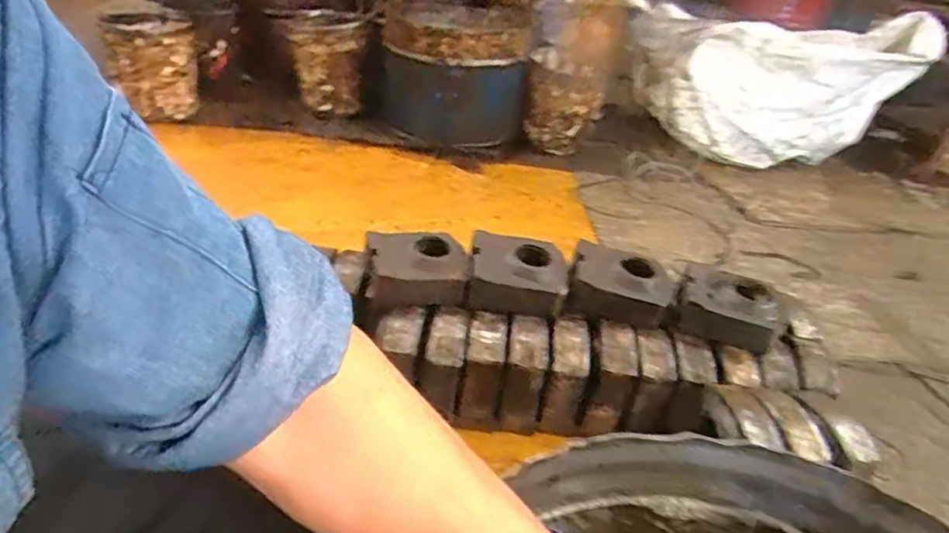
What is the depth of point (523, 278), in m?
1.12
